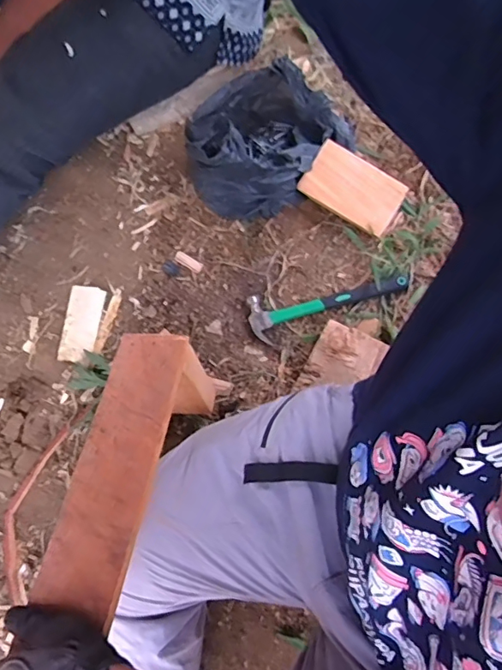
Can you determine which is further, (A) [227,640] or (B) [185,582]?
(A) [227,640]

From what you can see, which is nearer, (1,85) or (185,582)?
(185,582)

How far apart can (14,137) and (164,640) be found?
2.262 ft

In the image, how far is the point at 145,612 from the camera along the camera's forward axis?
2.094ft

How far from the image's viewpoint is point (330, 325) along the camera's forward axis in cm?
79.3

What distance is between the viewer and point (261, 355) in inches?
32.93

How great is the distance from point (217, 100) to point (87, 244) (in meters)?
0.326

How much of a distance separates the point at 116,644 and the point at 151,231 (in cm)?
61.7

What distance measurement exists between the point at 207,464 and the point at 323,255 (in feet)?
1.359

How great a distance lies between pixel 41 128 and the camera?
0.675 meters

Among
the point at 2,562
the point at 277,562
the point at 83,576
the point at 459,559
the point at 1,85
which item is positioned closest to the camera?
the point at 459,559

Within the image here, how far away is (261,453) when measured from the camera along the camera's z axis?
23.21 inches

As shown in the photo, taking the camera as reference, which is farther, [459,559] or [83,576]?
[83,576]

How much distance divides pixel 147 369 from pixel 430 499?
421 millimetres

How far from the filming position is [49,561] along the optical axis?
524mm

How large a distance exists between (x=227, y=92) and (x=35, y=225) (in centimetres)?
40.5

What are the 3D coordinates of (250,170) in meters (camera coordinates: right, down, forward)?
(-0.001, -0.252, 0.767)

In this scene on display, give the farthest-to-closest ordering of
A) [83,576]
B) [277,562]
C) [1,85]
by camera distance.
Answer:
[1,85]
[277,562]
[83,576]

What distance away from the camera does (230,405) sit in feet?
2.665

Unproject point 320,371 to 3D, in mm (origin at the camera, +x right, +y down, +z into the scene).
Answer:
(106, 55, 759)

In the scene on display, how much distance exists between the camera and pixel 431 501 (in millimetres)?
313

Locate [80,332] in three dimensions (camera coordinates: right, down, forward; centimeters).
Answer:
(-28.2, -0.4, 83.4)

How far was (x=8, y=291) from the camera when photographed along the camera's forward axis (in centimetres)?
84.6
